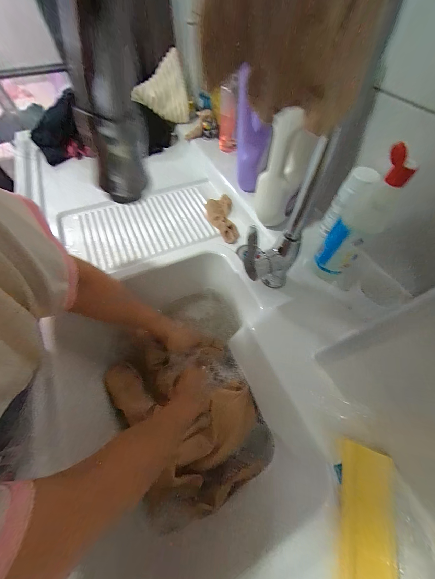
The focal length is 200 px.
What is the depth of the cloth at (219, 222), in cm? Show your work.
Edge pixels: (222, 194), (233, 244)
Real size ≈ 13.1 cm
Size in pixels = √((233 - 222)² + (244 - 194)²) = 51 px
Distance from the camera = focal length × real size / size in pixels = 200 × 13.1 / 51 = 51.4 cm
